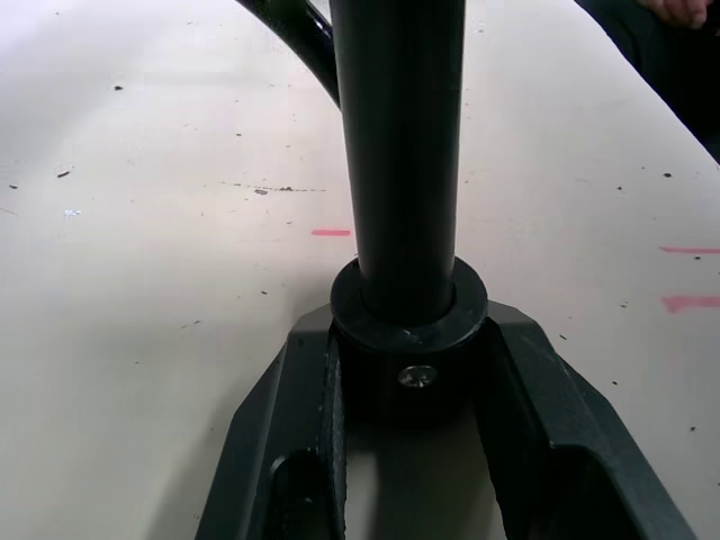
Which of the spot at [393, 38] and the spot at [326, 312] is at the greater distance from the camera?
The spot at [326, 312].
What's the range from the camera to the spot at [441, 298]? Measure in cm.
7.3 cm.
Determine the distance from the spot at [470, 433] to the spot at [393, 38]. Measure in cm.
6.9 cm.
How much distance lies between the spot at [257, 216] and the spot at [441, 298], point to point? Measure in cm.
7.5 cm.
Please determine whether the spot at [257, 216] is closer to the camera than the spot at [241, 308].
No.
